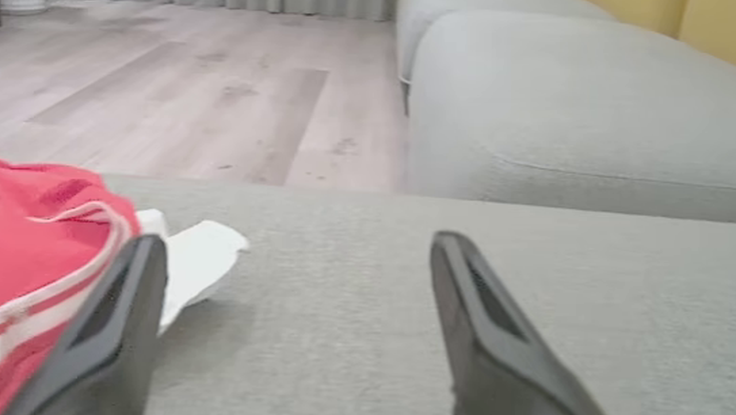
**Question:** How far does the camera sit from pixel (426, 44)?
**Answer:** Around 1.50 m.

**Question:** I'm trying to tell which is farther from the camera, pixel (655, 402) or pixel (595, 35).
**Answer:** I'd go with pixel (595, 35).

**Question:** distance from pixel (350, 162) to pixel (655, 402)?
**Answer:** Roughly 1.33 m.

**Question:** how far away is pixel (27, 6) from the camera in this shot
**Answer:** Close to 2.94 m.

